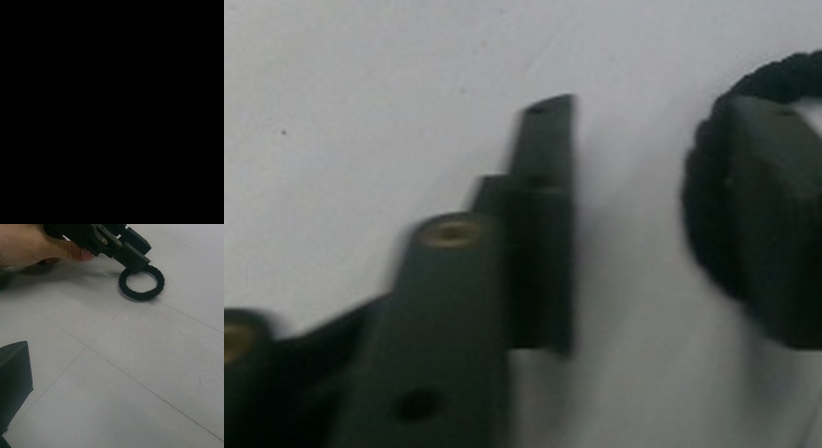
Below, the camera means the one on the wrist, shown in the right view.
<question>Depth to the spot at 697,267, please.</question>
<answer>About 0.101 metres.</answer>
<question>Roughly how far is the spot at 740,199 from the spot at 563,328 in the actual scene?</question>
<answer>That's roughly 0.035 metres.</answer>
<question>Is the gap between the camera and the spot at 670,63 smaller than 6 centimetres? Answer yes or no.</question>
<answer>no</answer>
